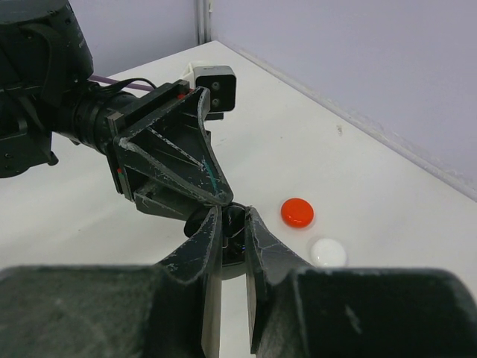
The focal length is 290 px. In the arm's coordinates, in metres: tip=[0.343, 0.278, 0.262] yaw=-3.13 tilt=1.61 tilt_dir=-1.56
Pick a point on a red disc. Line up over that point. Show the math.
Red disc: at (297, 210)
Going straight down, the gripper lands at: (221, 335)
Gap right in the picture ≈ 0.107 m
Gap up in the picture ≈ 0.165 m
Picture right, in the arm's axes = (cos(yaw), sin(yaw)) = (cos(-3.13), sin(-3.13)) = (-1.000, -0.012)
Picture up, in the arm's axes = (-sin(yaw), cos(yaw)) = (0.012, -1.000)
Move = gap right · picture right + gap up · picture up = 0.107 · (-1.000, -0.012) + 0.165 · (0.012, -1.000) = (-0.105, -0.166) m
New position = tip + move = (0.343, 0.278) + (-0.105, -0.166) = (0.238, 0.112) m
Length of the move = √((-0.105)² + (-0.166)²) = 0.196 m
Already lined up (within 0.02 m)? 0.196 ≥ 0.02, so no
